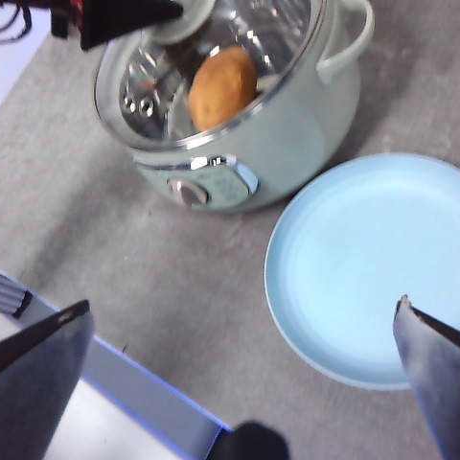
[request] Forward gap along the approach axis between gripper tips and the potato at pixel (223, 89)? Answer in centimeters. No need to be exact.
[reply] 32 centimeters.
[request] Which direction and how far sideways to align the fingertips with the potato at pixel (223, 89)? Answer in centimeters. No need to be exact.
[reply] Left 2 centimeters.
